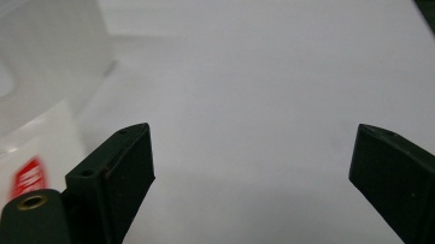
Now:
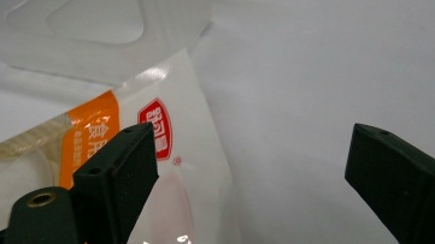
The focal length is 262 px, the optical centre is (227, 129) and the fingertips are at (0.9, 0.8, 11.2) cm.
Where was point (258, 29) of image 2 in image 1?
[161, 64]
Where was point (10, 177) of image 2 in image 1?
out of view
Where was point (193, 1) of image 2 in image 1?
[84, 45]
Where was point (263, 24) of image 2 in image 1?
[166, 59]
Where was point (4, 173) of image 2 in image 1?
out of view
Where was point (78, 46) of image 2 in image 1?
out of view
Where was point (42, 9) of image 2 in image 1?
out of view
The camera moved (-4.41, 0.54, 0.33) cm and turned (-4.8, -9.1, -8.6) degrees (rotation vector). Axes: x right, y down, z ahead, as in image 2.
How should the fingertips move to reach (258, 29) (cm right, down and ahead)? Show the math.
In image 1: (161, 64)
Lens distortion: small
Without the rotation = (161, 64) rotated by (4.8, 9.1, 8.6) degrees = (215, 36)
Disparity in x = 215 - 258 = -43 px
Pixels from centre = 215 - 227 = -12 px
Depth = (focal length * move right - pixels from centre * move ahead) / disparity = (262 * (-4.41) - (-12) * 0.33) / (-43) = (-1155.42 - (-3.96)) / (-43) = -1151.46 / (-43) = 26.8 cm
Right of the camera = (x - centre x) * depth / focal length = (258 - 227) * 26.8 / 262 = 3.2 cm
Down from the camera = (y - centre y) * depth / focal length = (29 - 129) * 26.8 / 262 = -10.2 cm
Offset = (right, down, depth) - fingertips = (3.2, -10.2, 26.8) - (0.9, 0.8, 11.2) = (2.3, -11.0, 15.6) cm
Between the fingers? no
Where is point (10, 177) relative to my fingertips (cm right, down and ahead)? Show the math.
In image 1: out of view, so can't triangulate
Estimated depth: about 18.3 cm
Right of the camera: about -15.4 cm
Down from the camera: about 3.4 cm
Offset = (right, down, depth) - fingertips = (-15.4, 3.4, 18.3) - (0.9, 0.8, 11.2) = (-16.3, 2.6, 7.1) cm
Between the fingers? no
